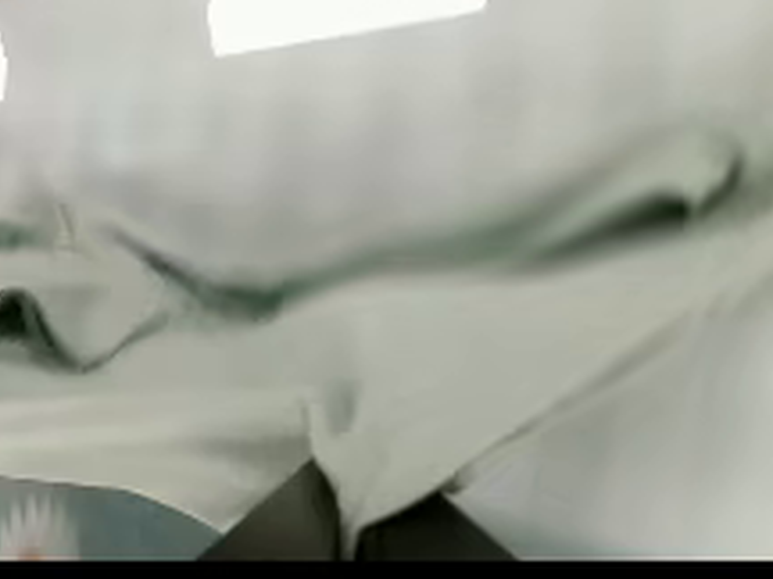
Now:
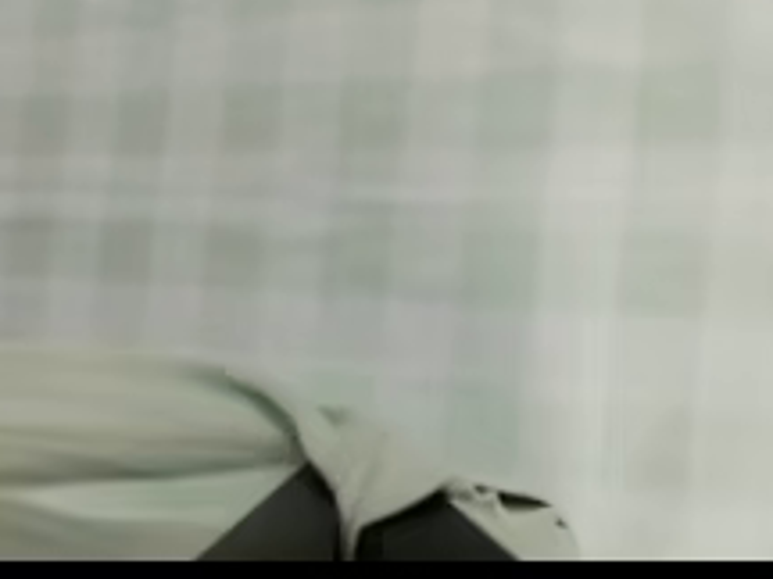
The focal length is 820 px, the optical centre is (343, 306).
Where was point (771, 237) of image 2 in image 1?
out of view
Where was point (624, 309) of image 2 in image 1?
out of view
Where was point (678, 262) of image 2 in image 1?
out of view
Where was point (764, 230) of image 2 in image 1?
out of view
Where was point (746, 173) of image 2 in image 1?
out of view
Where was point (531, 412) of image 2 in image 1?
out of view
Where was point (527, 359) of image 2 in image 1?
out of view
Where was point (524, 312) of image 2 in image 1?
out of view
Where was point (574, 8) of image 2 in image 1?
out of view
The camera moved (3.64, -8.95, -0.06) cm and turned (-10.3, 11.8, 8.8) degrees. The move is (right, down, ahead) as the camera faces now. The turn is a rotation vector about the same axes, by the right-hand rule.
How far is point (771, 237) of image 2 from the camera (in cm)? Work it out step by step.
Match in image 1: out of view, so can't triangulate
Estimated depth: about 37.2 cm
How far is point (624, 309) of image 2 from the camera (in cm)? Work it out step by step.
Match in image 1: out of view, so can't triangulate
Estimated depth: about 39.1 cm
